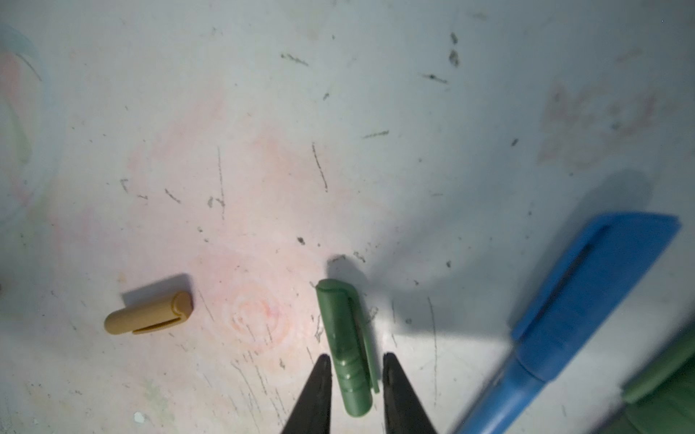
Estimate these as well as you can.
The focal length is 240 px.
Say someone nudges the tan pen cap at 148,314 straight toward the middle of the picture. Would it slide left or right?
[A] right
[B] left
A
To start with the leftmost of the two items in the image, which should the arm pick up, the green pen cap at 346,345 or the tan pen cap at 148,314?
[A] the tan pen cap
[B] the green pen cap
A
